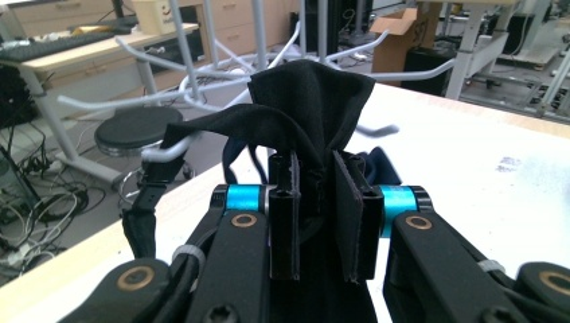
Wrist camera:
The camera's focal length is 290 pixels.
Q: Between the black cloth @ (309, 101) and the spot at (172, 214), how far is it (inches)? Answer in a sentence.
A: The distance of the spot at (172, 214) from the black cloth @ (309, 101) is about 12.3 inches.
Q: Between the spot at (429, 81) and the spot at (101, 210), how far is it (inches)? Answer in a sentence.
A: The distance of the spot at (101, 210) from the spot at (429, 81) is about 84.9 inches.
Q: Between the spot at (348, 172) and the spot at (176, 77), how far is it (inches)? Answer in a sentence.
A: The distance of the spot at (176, 77) from the spot at (348, 172) is about 106.8 inches.
Q: Between the spot at (31, 225) and the spot at (409, 209), how far is it (inches)? Answer in a sentence.
A: The distance of the spot at (409, 209) from the spot at (31, 225) is about 61.9 inches.
Q: How far back from the lens is the spot at (409, 209) (inches)? Answer in a sentence.
A: The spot at (409, 209) is at a depth of 3.1 inches.
Q: From the camera, how far is the black cloth @ (309, 101) (inches)? Answer in a sentence.
A: The black cloth @ (309, 101) appears at a camera distance of 4.4 inches.
Q: what is distance of the spot at (101, 210) to the camera
In inches, please. Answer in a sentence.
A: The spot at (101, 210) has a depth from the camera of 51.0 inches.
